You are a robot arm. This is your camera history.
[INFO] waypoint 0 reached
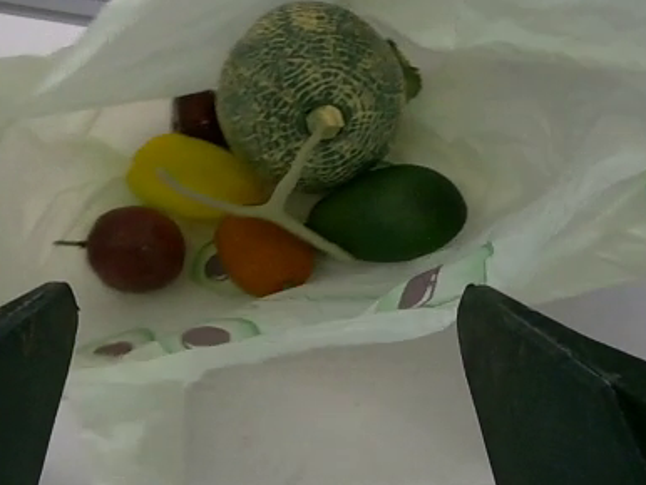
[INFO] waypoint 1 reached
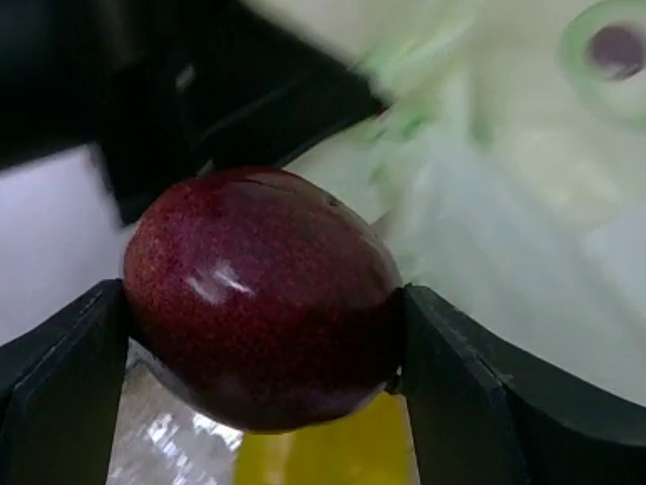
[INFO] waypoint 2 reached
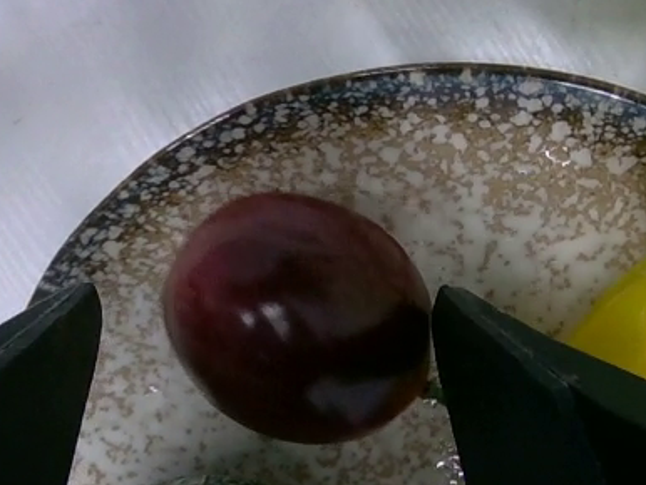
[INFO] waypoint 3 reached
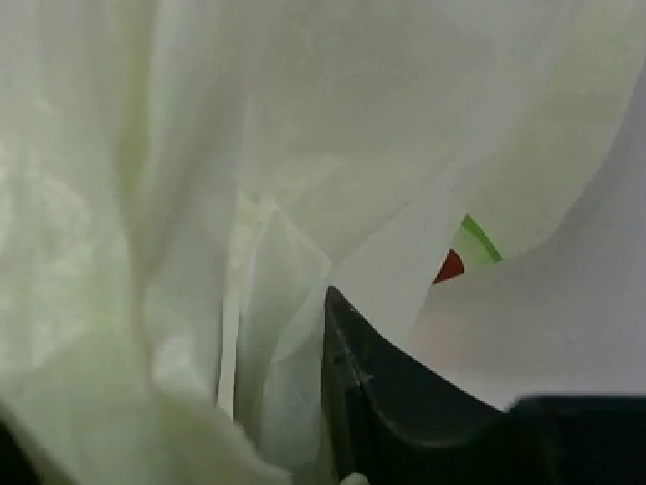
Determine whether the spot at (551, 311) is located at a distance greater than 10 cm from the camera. yes
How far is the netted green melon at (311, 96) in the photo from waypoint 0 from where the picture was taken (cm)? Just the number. 33.1
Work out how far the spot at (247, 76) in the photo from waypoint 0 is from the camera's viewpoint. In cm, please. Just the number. 33.9
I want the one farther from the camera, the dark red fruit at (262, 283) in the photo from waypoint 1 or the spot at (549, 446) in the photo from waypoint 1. dark red fruit at (262, 283) in the photo from waypoint 1
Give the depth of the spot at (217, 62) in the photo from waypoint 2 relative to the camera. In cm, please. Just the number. 18.9
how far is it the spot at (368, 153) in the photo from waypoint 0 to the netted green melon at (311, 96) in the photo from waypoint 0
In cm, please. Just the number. 4.8
